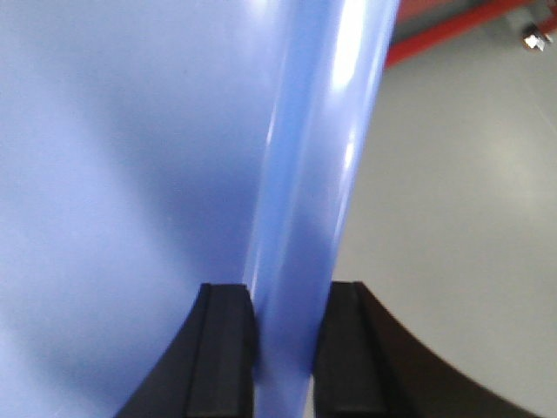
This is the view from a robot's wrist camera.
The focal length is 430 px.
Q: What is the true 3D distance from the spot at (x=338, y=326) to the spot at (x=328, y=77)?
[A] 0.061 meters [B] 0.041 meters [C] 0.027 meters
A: [A]
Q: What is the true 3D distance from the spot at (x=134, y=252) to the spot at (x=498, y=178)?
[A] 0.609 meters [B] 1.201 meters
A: [B]
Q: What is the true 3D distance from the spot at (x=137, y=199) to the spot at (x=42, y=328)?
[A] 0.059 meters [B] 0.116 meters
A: [A]
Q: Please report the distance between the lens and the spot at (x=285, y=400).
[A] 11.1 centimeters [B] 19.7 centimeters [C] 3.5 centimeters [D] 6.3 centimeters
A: [A]
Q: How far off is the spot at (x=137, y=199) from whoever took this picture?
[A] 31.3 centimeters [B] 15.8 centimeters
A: [B]
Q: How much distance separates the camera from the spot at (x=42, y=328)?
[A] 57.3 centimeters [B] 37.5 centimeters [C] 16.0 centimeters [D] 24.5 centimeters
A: [C]
